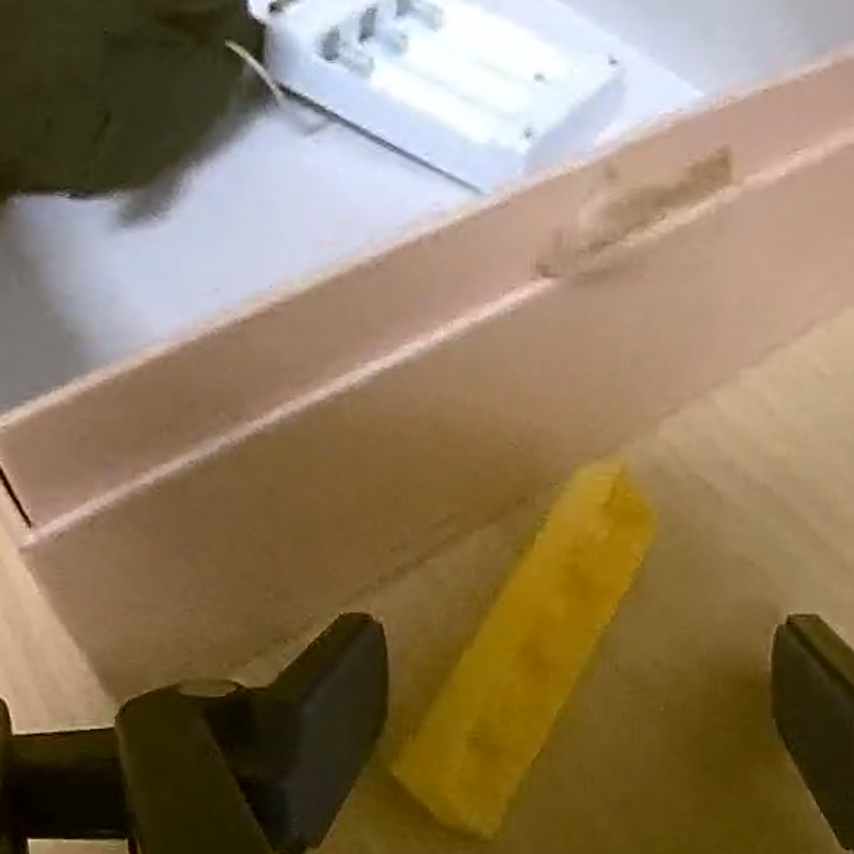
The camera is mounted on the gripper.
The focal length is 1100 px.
Does the width of the yellow brick near x=495, y=711 fall short of 3.8 cm?
[1] Yes
[2] No
1
If you use the pink box near x=242, y=386 as a reference, is the yellow brick near x=495, y=711 on the left or the right in the photo?
[1] right
[2] left
1
Which way does the yellow brick near x=495, y=711 have to go in the picture to reach the pink box near x=242, y=386? Up or down?
[1] up
[2] down
1
